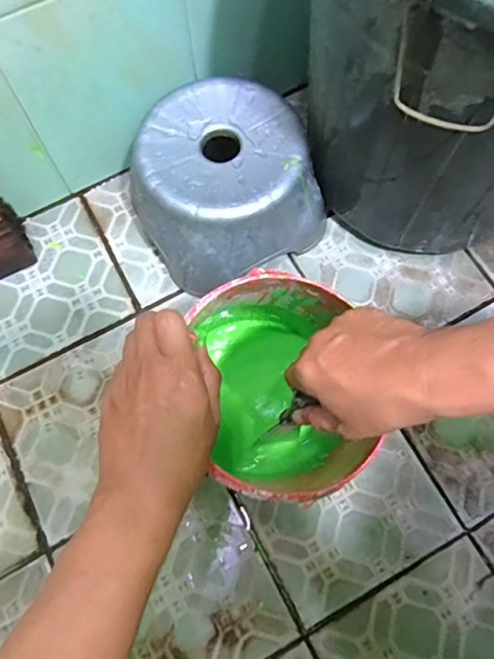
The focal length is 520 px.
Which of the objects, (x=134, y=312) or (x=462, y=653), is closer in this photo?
(x=462, y=653)

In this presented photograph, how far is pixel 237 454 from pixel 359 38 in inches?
15.74

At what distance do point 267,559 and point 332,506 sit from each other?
88 millimetres

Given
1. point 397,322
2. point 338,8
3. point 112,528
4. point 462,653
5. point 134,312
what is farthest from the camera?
point 134,312

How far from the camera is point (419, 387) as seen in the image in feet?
1.002

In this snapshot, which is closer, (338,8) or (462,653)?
(338,8)

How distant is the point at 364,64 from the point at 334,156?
15.1 cm

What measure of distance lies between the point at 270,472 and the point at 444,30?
0.396 metres

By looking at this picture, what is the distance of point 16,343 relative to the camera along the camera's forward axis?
638mm

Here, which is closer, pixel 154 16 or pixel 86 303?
pixel 154 16

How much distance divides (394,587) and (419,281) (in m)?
0.352

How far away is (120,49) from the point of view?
21.90 inches

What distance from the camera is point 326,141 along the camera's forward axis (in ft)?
1.873

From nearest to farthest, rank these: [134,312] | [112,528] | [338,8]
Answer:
[112,528]
[338,8]
[134,312]

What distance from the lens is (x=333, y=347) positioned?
1.151 ft

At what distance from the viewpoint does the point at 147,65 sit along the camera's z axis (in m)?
0.589

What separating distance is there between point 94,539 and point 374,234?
494 millimetres

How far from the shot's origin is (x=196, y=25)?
0.583 metres

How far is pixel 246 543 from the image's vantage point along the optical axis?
1.832 feet

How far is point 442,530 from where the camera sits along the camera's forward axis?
55.6 cm

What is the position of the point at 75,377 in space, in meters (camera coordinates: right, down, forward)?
(-0.204, 0.057, 0.621)

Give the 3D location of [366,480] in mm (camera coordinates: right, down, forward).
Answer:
(132, 166, 574)

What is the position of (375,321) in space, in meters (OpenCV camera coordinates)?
(0.088, -0.006, 0.356)
